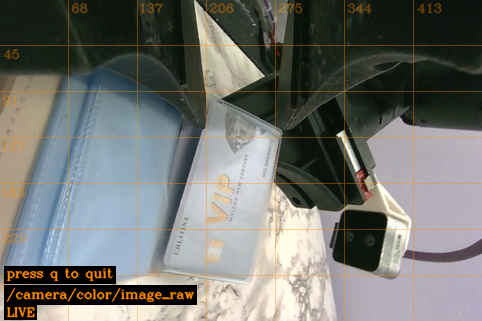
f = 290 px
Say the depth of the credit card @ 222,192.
15.0 cm
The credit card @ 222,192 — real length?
9.0 cm
